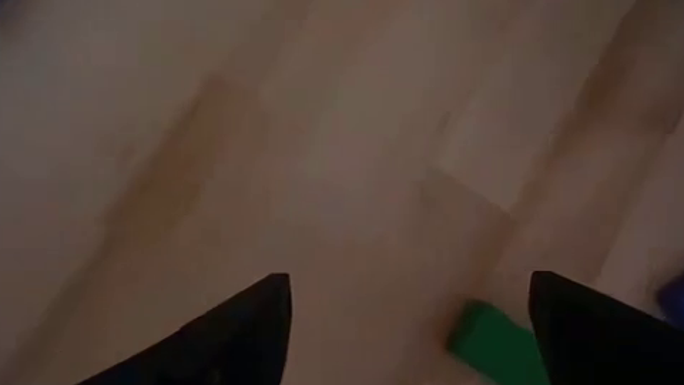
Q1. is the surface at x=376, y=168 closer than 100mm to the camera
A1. no

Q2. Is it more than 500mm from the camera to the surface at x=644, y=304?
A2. no

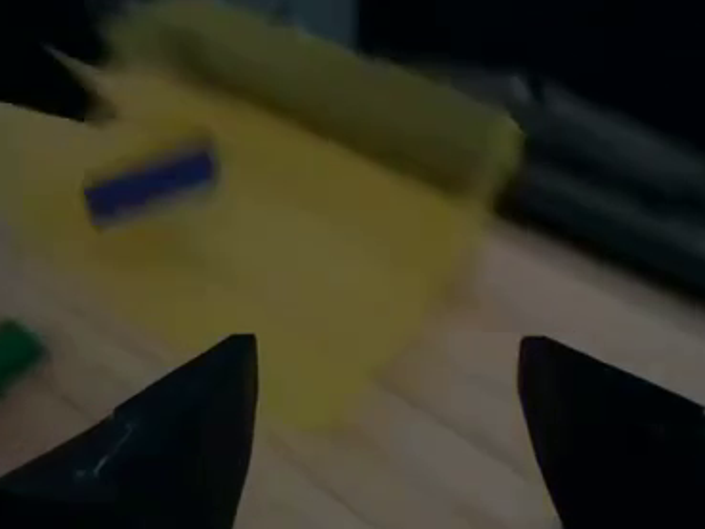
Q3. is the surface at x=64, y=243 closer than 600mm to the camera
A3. yes

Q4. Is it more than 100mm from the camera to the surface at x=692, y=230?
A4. yes

